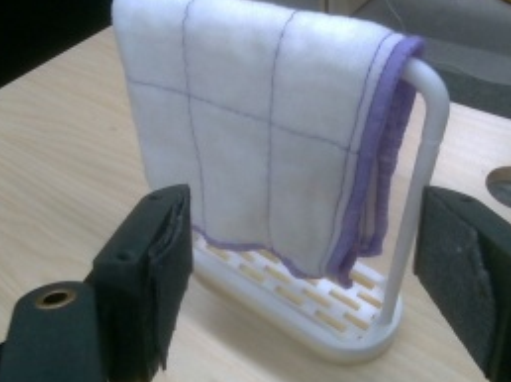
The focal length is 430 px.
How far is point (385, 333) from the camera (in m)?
0.249
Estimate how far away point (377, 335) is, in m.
0.249
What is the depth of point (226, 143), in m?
0.193
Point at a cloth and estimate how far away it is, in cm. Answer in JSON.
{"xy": [272, 99], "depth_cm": 16.7}
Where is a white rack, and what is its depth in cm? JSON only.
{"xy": [343, 319], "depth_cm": 27.2}
